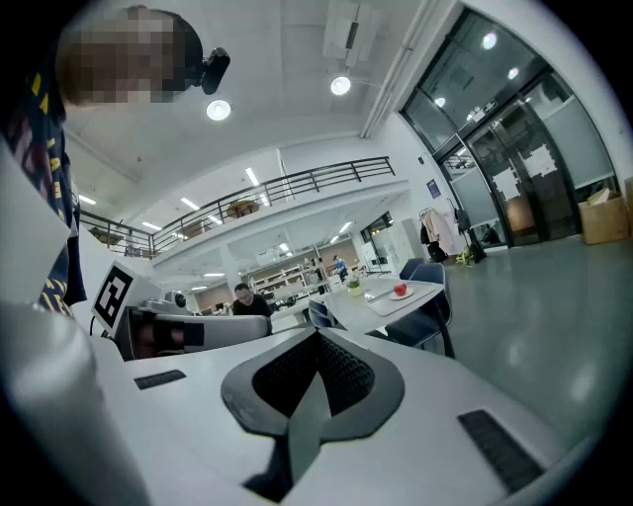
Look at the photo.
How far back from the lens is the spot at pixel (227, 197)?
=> It's 349 cm away.
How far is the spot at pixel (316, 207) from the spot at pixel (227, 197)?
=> Around 237 cm, point to point.
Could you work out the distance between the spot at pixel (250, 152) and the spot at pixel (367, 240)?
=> Roughly 597 cm.
